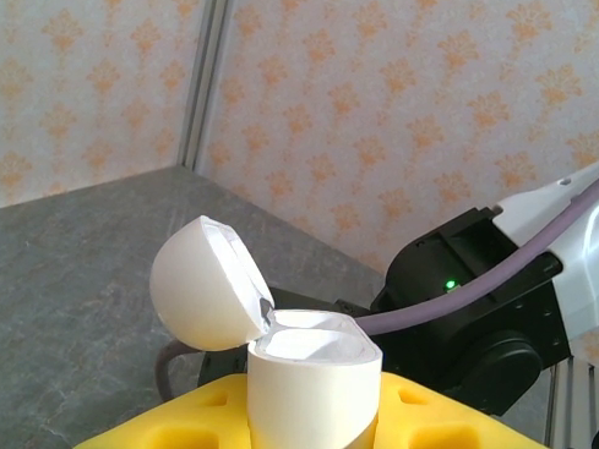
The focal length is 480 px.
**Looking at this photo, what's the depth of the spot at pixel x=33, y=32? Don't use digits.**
Sixty centimetres.

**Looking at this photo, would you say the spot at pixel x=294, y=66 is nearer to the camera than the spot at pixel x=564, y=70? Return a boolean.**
False

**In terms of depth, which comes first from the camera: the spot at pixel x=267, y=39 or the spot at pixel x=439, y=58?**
The spot at pixel x=439, y=58.

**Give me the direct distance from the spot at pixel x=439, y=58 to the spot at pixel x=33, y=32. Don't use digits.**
Fifty-four centimetres.

